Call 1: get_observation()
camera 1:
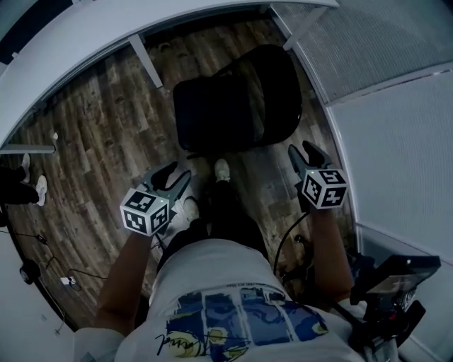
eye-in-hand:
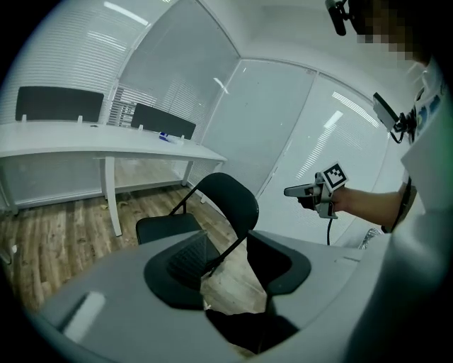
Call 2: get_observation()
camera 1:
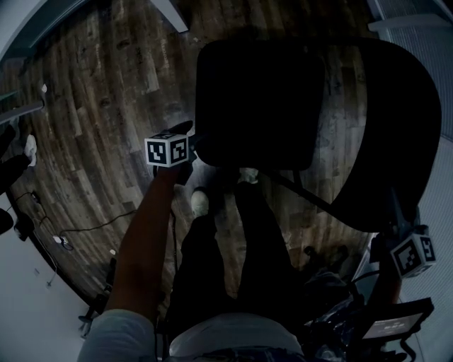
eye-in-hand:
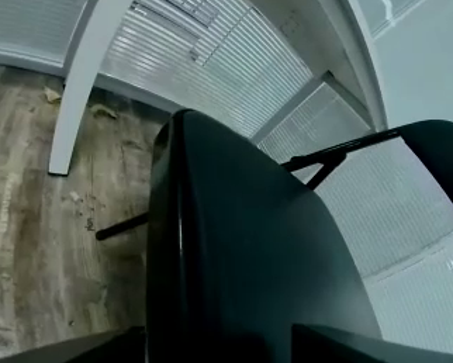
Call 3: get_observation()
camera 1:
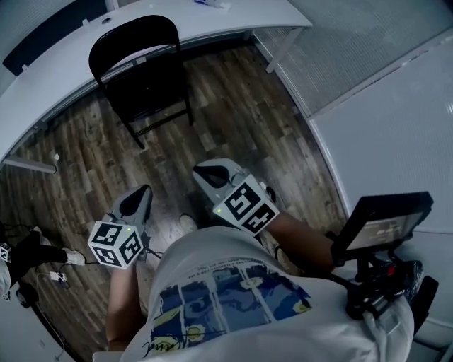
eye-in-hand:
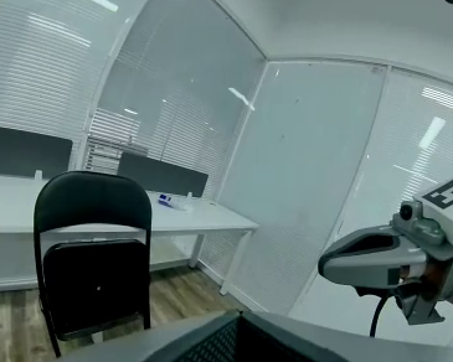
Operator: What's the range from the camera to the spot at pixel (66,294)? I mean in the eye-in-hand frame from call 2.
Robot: Along the camera's viewing axis, the spot at pixel (66,294) is 327 millimeters out.
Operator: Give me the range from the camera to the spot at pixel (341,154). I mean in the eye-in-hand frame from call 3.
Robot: The camera sees the spot at pixel (341,154) at a depth of 1270 millimeters.
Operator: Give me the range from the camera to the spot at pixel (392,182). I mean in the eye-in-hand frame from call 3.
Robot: The range from the camera to the spot at pixel (392,182) is 1010 millimeters.
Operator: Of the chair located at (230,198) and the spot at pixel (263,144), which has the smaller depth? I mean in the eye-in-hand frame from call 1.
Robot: Between the chair located at (230,198) and the spot at pixel (263,144), the one closer to the camera is the chair located at (230,198).
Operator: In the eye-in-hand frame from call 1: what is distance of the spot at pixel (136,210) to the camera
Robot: The camera is separated from the spot at pixel (136,210) by 912 millimeters.
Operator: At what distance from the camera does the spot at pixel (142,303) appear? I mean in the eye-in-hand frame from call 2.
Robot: The camera sees the spot at pixel (142,303) at a depth of 424 millimeters.
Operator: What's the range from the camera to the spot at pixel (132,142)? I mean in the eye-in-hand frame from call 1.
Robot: The camera is separated from the spot at pixel (132,142) by 516 millimeters.
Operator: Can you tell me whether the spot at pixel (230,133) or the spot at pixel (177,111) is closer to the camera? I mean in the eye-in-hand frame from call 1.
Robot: Comparing the spot at pixel (230,133) and the spot at pixel (177,111), the smaller distance from the camera belongs to the spot at pixel (177,111).
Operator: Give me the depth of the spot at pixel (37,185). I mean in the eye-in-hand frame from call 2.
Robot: The estimated depth of the spot at pixel (37,185) from the camera is 429 millimeters.
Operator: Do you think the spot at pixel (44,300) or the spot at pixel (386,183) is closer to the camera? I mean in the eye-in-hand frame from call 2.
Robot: In the depth comparison of the spot at pixel (44,300) and the spot at pixel (386,183), the closer one is the spot at pixel (44,300).
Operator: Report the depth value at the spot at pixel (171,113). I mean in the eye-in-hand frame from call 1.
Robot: In camera coordinates, the spot at pixel (171,113) has a depth of 1012 millimeters.
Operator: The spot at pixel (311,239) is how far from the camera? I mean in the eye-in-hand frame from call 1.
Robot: The picture puts the spot at pixel (311,239) at a depth of 965 millimeters.
